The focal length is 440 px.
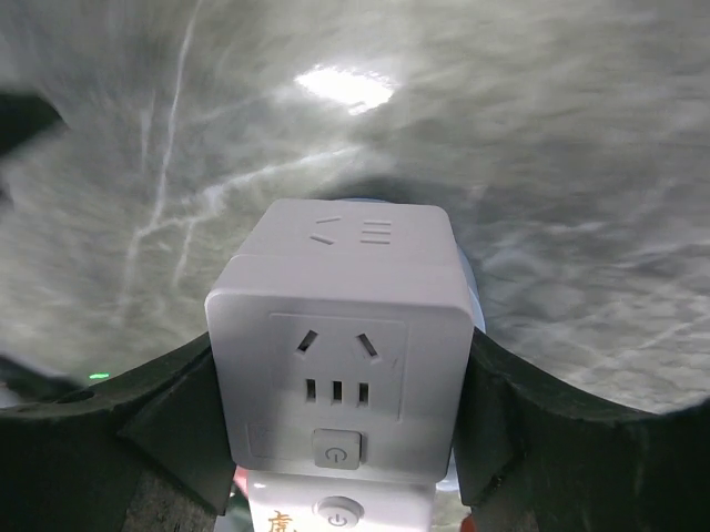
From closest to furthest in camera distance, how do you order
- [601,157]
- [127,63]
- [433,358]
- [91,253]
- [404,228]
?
[433,358] → [404,228] → [601,157] → [127,63] → [91,253]

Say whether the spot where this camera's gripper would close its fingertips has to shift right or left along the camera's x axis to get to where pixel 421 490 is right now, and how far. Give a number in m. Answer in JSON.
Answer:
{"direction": "right", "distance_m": 0.021}

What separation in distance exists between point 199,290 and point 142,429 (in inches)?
7.51

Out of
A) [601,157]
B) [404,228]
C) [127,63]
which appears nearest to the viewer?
[404,228]

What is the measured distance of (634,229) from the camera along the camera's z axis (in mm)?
150

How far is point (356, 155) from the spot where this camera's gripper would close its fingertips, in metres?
0.06

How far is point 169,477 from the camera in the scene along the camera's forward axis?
0.08 m

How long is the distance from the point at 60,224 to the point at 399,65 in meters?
0.23

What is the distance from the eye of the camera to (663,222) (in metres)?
0.14

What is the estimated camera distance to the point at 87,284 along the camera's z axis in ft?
0.95

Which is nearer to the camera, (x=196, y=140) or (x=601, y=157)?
(x=601, y=157)

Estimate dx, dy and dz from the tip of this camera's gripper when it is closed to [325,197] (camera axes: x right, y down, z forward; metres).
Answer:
(-0.011, -0.047, 0.036)

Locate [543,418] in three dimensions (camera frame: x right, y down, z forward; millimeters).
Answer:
(26, 22, 62)

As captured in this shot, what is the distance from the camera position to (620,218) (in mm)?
149

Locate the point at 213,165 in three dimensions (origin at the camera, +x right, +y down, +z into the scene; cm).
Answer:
(-6.7, -4.4, 19.5)

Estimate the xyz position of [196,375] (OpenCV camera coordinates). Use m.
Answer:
(-0.036, 0.024, 0.094)

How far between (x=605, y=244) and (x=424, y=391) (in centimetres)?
10.0

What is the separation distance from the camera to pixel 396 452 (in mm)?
109

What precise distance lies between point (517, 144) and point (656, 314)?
87 millimetres

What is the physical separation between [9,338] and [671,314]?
495 millimetres

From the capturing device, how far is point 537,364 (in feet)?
0.66

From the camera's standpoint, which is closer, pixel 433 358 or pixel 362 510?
pixel 433 358

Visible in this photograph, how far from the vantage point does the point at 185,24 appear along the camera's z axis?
0.526 ft

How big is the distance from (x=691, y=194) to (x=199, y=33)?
0.18 meters

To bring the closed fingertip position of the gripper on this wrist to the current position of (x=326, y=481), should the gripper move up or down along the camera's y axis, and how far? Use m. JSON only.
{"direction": "down", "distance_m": 0.042}

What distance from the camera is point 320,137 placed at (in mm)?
170

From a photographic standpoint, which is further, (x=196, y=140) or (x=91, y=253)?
(x=91, y=253)
